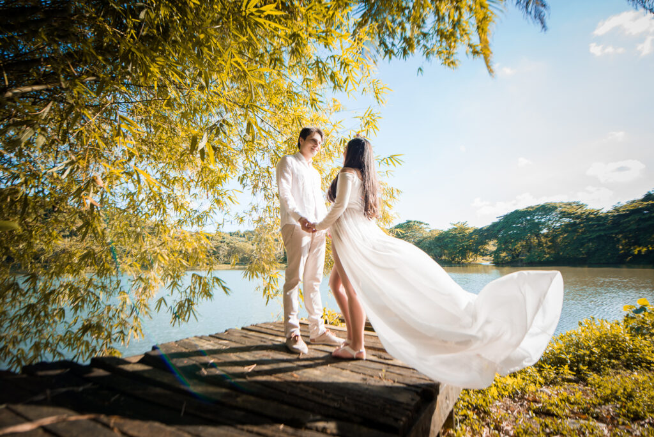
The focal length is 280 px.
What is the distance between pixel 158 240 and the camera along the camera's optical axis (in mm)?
2223

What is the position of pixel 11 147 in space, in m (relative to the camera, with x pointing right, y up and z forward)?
(-1.39, 0.31, 1.23)

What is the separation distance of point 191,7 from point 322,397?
7.00ft

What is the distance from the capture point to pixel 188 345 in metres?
1.87

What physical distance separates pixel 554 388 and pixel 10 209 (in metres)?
5.08

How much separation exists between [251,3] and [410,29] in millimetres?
1249

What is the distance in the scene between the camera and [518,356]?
3.91 feet

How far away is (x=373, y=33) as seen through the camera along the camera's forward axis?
7.27 ft

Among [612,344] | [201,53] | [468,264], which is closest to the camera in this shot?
[201,53]

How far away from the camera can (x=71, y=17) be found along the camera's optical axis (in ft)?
5.47

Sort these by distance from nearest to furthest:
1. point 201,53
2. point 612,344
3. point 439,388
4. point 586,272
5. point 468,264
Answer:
point 439,388 → point 201,53 → point 612,344 → point 586,272 → point 468,264

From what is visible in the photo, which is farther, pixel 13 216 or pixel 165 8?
pixel 13 216

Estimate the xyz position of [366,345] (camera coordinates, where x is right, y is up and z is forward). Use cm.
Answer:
(29, -93, 204)

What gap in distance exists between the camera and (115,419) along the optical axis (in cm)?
94

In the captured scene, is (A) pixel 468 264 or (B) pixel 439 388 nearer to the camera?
(B) pixel 439 388

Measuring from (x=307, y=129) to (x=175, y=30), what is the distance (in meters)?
0.97

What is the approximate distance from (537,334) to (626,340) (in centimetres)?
386

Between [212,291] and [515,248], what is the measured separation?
23.4 meters

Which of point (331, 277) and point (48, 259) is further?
point (48, 259)

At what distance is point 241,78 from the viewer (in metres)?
1.98

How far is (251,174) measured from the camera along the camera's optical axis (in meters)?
3.08

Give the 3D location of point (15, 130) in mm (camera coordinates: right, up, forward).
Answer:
(-1781, 506, 1593)

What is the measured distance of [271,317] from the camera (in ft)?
11.0
